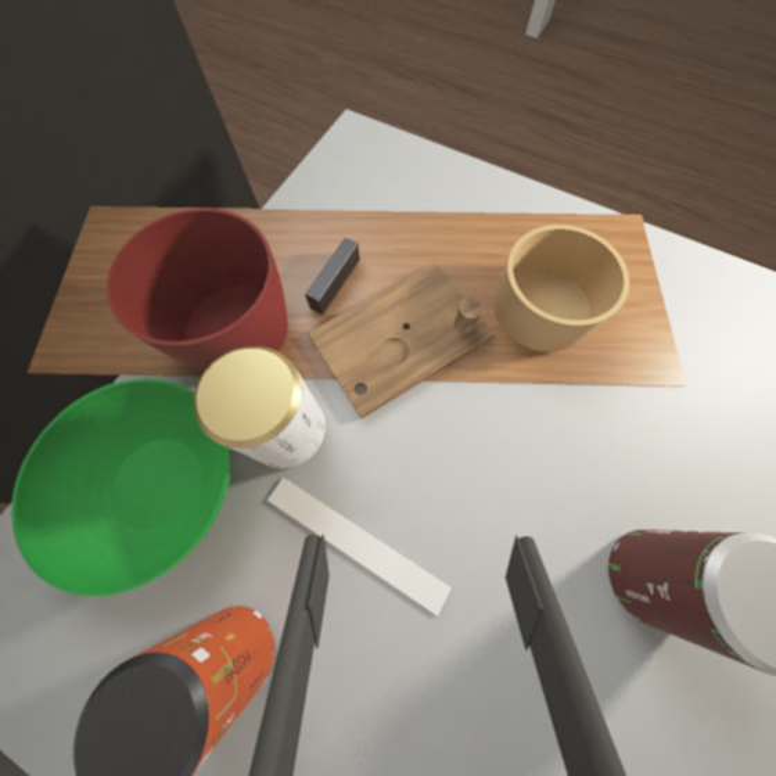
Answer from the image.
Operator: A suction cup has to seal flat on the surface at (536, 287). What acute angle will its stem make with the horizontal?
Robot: 90°.
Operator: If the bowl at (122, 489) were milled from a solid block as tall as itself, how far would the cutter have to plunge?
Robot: 45 mm.
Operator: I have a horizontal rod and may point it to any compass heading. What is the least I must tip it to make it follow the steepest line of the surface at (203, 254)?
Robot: 83°.
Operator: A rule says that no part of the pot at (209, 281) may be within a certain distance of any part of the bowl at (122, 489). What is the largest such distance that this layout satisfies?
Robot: 19 mm.
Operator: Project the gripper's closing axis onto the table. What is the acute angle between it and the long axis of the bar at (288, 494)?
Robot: 31°.
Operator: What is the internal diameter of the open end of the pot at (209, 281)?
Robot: 127 mm.
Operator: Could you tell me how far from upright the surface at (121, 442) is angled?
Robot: 54°.
